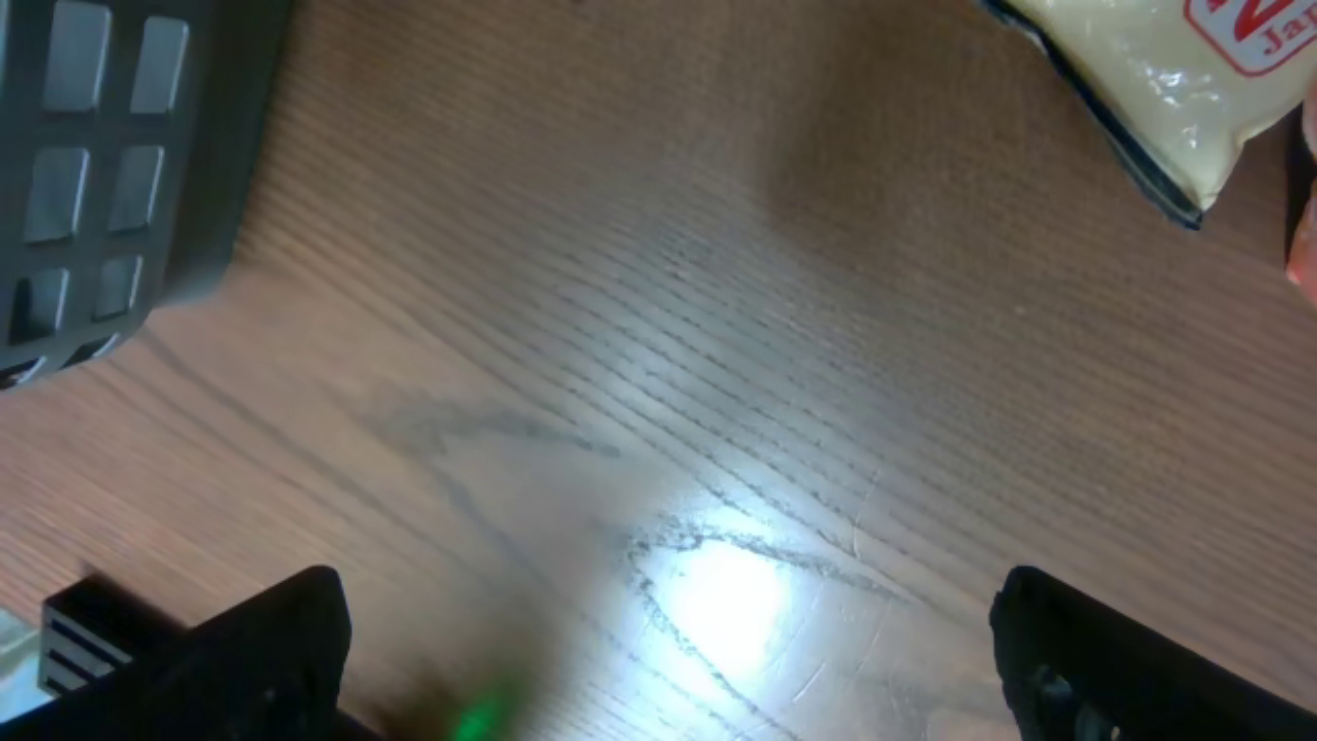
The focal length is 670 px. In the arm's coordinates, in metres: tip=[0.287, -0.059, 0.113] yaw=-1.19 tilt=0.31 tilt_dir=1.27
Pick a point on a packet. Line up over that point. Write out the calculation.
Packet: pixel (1186, 71)
Going straight down, the gripper lands at: (755, 378)
Offset right in the image ≈ 0.087 m
Offset up in the image ≈ 0.083 m
Image right, in the arm's axes = (cos(yaw), sin(yaw)) = (cos(-1.19), sin(-1.19)) = (0.372, -0.928)
Image up, in the arm's axes = (-sin(yaw), cos(yaw)) = (0.928, 0.372)
Move = offset right * image right + offset up * image up = 0.087 * (0.372, -0.928) + 0.083 * (0.928, 0.372) = (0.109, -0.050) m
Goal = tip + move = (0.287, -0.059) + (0.109, -0.050) = (0.396, -0.109) m
Distance to move = sqrt(0.109^2 + (-0.050)^2) = 0.120 m
Lined up to begin with (within 0.02 m)? 0.120 >= 0.02, so no
